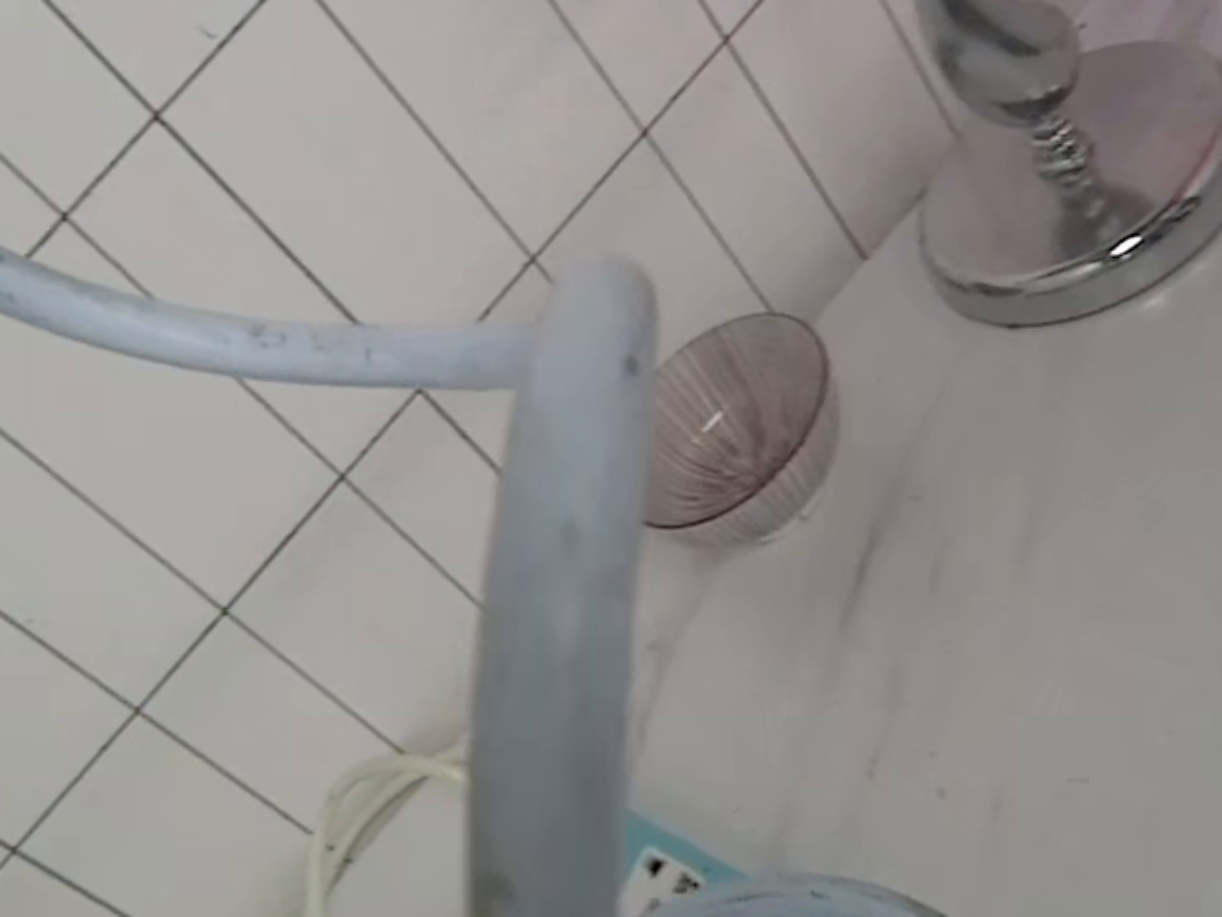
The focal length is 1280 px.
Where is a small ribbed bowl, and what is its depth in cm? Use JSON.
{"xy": [746, 414], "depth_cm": 59.1}
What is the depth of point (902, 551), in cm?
51.5
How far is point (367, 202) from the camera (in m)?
0.55
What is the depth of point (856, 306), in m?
0.62
